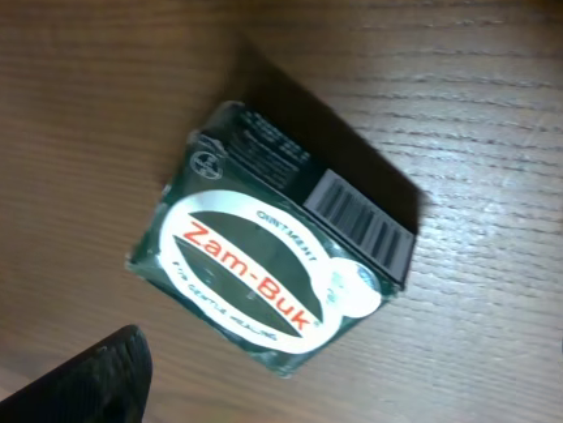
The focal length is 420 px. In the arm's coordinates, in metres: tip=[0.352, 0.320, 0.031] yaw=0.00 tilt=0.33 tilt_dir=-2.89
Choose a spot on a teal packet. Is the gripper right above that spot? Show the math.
Teal packet: at (273, 250)
Going straight down, the gripper lands at: (363, 308)
Gap right in the image ≈ -0.025 m
Gap up in the image ≈ 0.012 m
Image right, in the arm's axes = (cos(yaw), sin(yaw)) = (cos(0.00), sin(0.00)) = (1.000, 0.000)
Image up, in the arm's axes = (-sin(yaw), cos(yaw)) = (0.000, 1.000)
Move = gap right × image right + gap up × image up = -0.025 × (1.000, 0.000) + 0.012 × (0.000, 1.000) = (-0.025, 0.012) m
New position = tip + move = (0.352, 0.320) + (-0.025, 0.012) = (0.327, 0.332) m
Distance to move = √((-0.025)² + 0.012²) = 0.028 m
Lined up (within 0.02 m)? 0.028 ≥ 0.02, so no
